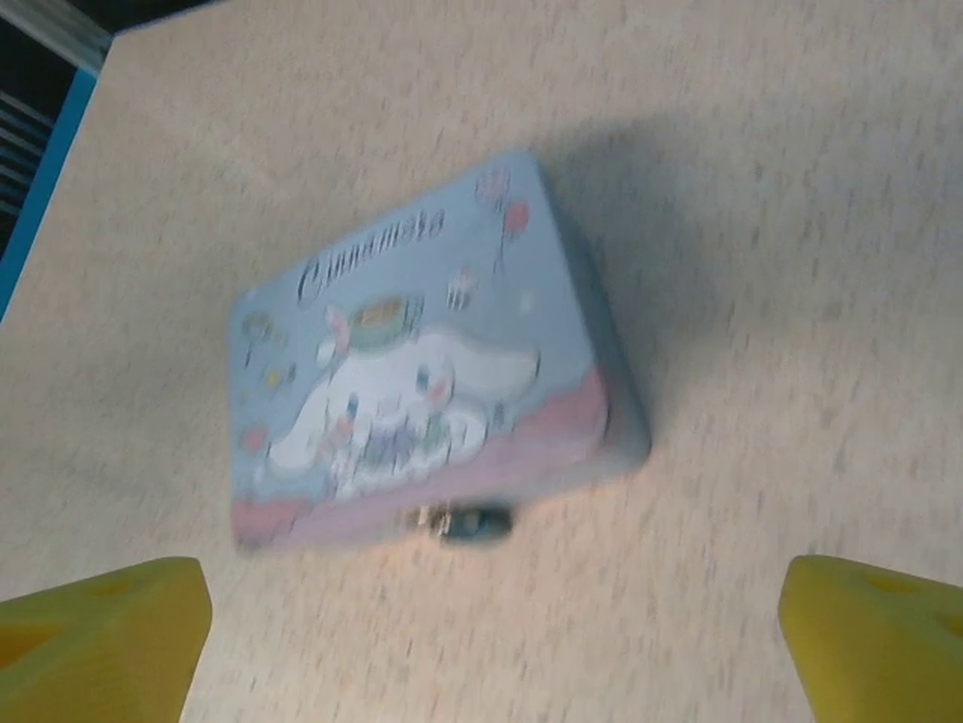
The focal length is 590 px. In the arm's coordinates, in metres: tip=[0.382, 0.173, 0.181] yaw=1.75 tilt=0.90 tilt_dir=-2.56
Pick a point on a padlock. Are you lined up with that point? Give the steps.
Padlock: pixel (476, 523)
Spot straight below the gripper: (678, 581)
Error right in the image ≈ -0.075 m
Error up in the image ≈ 0.025 m
Image right, in the arm's axes = (cos(yaw), sin(yaw)) = (cos(1.75), sin(1.75)) = (-0.178, 0.984)
Image up, in the arm's axes = (-sin(yaw), cos(yaw)) = (-0.984, -0.178)
Move = error right × image right + error up × image up = -0.075 × (-0.178, 0.984) + 0.025 × (-0.984, -0.178) = (-0.011, -0.078) m
Target = tip + move = (0.382, 0.173) + (-0.011, -0.078) = (0.371, 0.095) m
Distance to move = √((-0.011)² + (-0.078)²) = 0.079 m
Lined up (within 0.02 m)? 0.079 ≥ 0.02, so no
